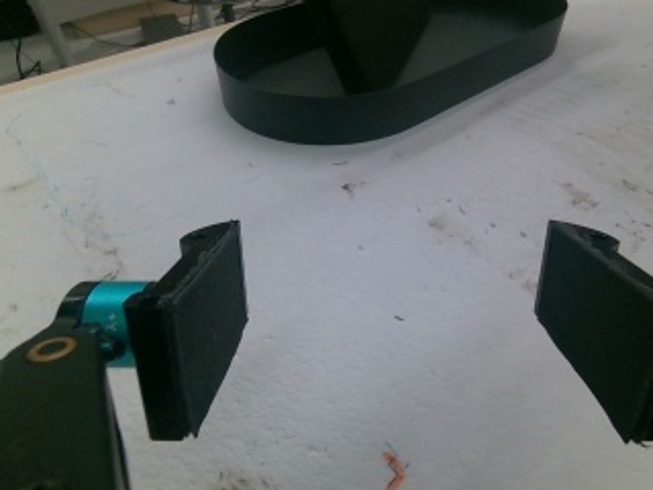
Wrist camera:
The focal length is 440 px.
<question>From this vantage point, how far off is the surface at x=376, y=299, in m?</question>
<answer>0.179 meters.</answer>
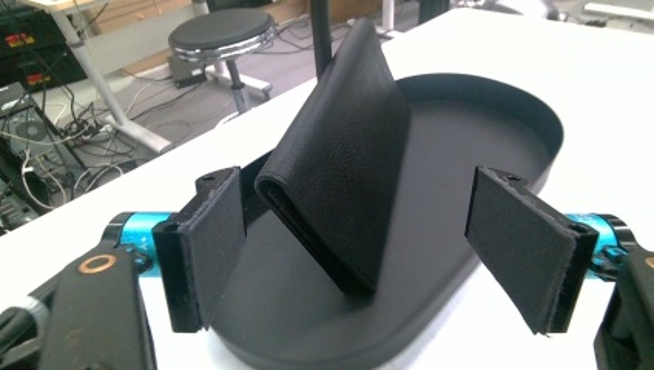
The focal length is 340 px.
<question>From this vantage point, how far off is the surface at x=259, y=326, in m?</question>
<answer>0.186 meters.</answer>
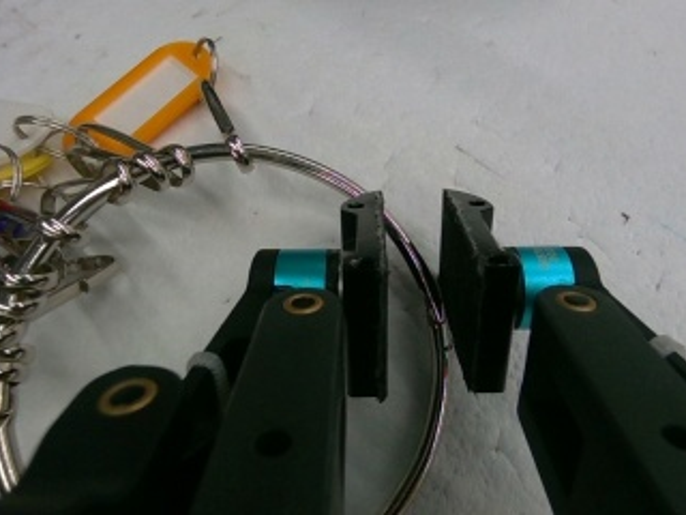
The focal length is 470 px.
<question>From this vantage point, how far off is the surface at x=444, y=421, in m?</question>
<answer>0.094 meters.</answer>
